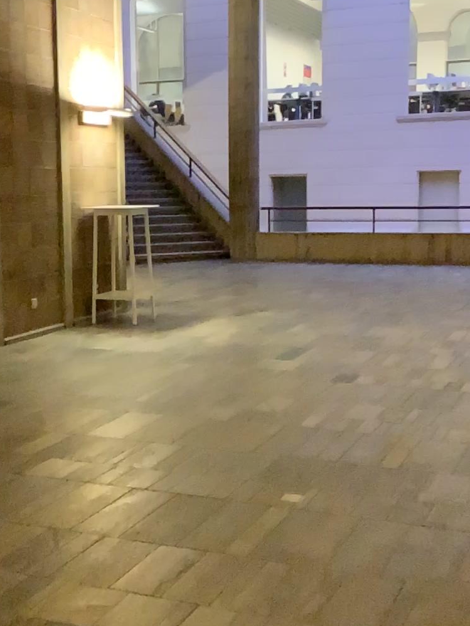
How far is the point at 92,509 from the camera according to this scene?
4.33 m

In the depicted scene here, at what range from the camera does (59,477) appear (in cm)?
477

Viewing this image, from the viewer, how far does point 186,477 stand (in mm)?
4772

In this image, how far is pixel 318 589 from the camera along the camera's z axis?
3524 millimetres

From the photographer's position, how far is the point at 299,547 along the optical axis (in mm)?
3903

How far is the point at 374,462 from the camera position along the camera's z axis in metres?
4.92

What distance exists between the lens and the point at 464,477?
4.69 m
